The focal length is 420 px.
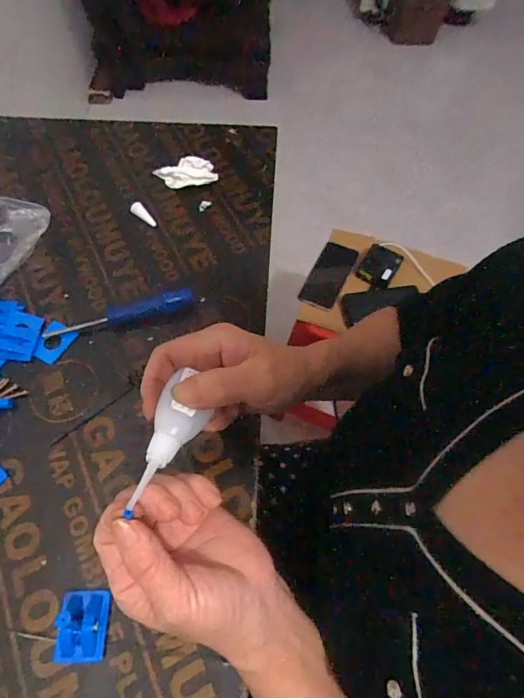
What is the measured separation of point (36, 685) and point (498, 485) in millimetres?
338

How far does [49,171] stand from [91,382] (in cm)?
31.4

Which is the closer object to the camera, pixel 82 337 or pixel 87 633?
pixel 87 633

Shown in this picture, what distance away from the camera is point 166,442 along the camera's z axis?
0.831 feet

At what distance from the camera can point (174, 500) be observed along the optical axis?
0.254 metres

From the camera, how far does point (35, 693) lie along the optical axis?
0.961 ft

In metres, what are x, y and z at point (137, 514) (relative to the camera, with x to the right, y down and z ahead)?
(-0.073, 0.097, 0.245)

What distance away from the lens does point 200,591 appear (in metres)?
0.238

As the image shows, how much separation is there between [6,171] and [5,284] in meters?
0.181

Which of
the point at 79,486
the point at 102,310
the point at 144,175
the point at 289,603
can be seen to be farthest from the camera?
the point at 144,175

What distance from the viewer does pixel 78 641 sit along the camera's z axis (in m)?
0.301

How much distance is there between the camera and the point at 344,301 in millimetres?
831

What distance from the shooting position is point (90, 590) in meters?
0.319

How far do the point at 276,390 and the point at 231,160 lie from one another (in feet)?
1.249

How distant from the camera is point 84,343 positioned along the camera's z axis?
0.422m

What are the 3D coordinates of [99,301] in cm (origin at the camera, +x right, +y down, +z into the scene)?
(-17.5, -5.1, 44.7)

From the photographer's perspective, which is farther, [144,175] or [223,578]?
[144,175]

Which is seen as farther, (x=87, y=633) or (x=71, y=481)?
(x=71, y=481)

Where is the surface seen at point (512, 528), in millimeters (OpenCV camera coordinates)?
(123, 88, 203)

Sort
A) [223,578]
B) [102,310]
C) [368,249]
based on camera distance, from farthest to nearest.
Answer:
[368,249] → [102,310] → [223,578]

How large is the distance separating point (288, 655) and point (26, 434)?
282 millimetres

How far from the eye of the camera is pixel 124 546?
232 mm

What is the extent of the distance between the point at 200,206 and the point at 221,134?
0.444 feet
